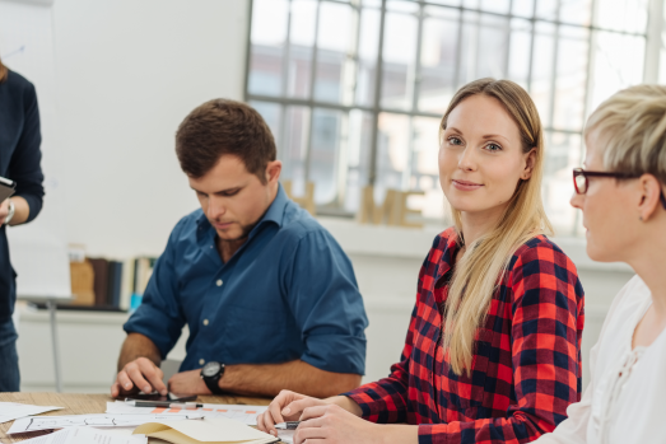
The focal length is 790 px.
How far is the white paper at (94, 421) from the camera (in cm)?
149.1
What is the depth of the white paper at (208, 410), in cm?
165.5
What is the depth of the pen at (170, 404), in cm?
170.5
